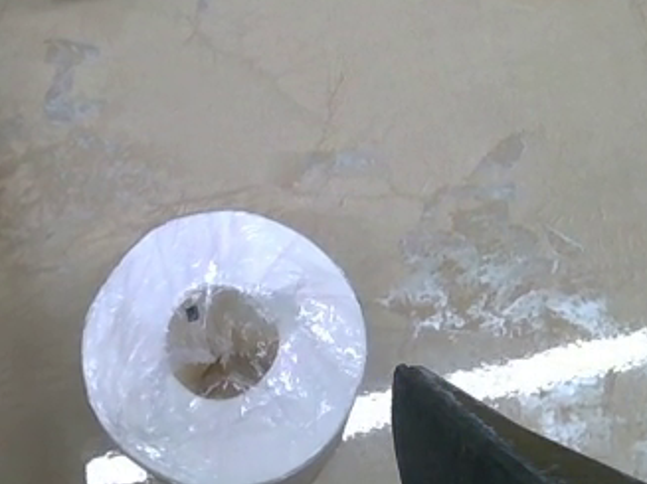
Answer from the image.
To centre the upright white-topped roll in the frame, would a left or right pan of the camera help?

left

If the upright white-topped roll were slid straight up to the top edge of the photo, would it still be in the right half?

no

